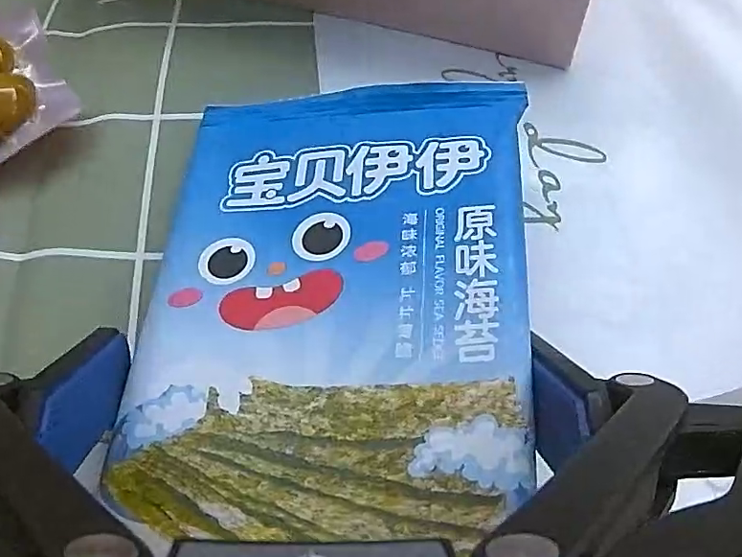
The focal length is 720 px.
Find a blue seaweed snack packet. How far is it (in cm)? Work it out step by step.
Pixel: (349, 291)
Edges: (150, 300), (528, 321)
Span in the image = sqrt((528 - 150)^2 + (321 - 300)^2) = 379 px
Real span ≈ 7.4 cm
Distance from the camera = focal length * real span / span in the image = 720 * 7.4 / 379 = 14.1 cm
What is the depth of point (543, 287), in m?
0.177
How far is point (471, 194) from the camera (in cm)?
14.7
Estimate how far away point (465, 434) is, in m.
0.111
